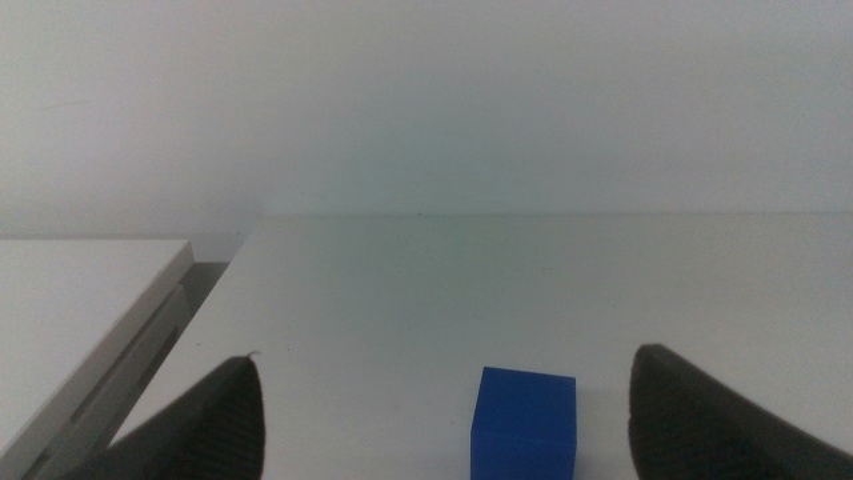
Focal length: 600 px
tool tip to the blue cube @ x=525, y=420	7.5 inches.
